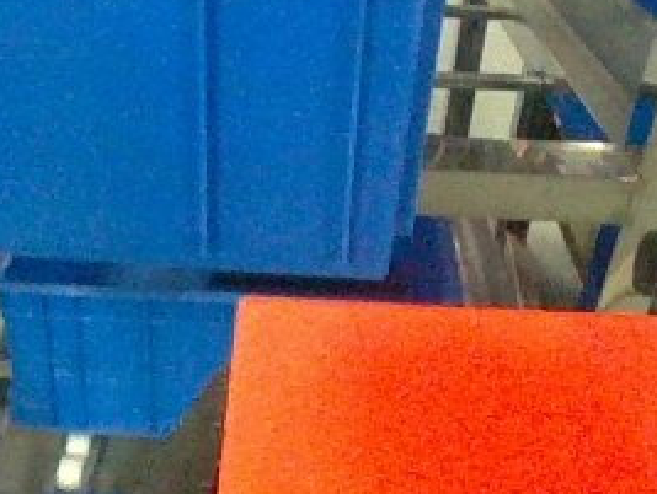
depth check: the large blue crate at (x=52, y=6) beyond the point at (x=463, y=480)? (Y/N)
Y
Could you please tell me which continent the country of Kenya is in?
Kenya is in Africa.
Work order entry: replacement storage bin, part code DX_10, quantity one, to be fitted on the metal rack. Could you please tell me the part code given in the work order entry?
The part code in the work order is DX_10.
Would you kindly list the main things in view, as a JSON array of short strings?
["large blue bin", "smaller blue bin", "flat orange-red object", "metal frame"]
Would the point at (x=178, y=224) be more than 40in from the camera in this shot? (Y/N)
N
What's the range from the camera to the point at (x=513, y=372) (inches)?
about 2.9in
Now determine: the point at (x=104, y=315) or the point at (x=606, y=190), which is farther from the camera?
the point at (x=104, y=315)
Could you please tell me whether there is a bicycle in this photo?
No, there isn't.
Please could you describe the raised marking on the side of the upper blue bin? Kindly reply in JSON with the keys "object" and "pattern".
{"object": "upper blue bin", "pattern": "vertical ridges"}
